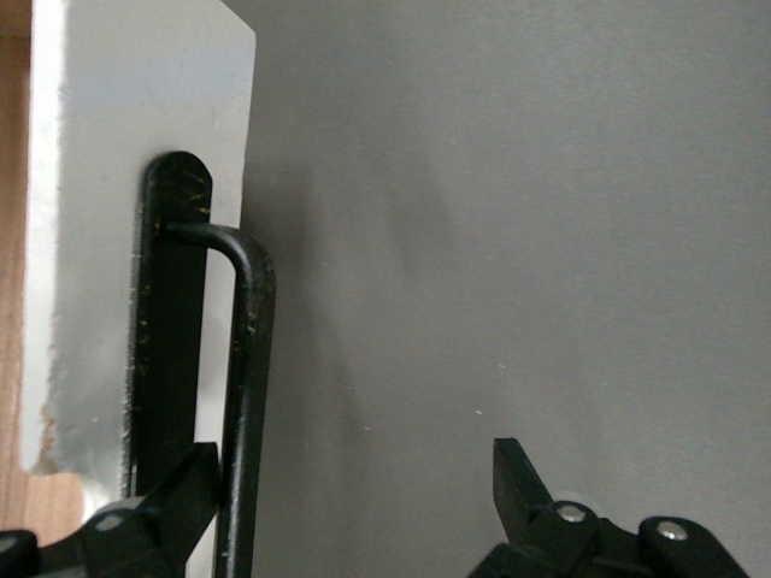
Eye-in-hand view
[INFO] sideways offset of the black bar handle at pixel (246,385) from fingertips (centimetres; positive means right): -3
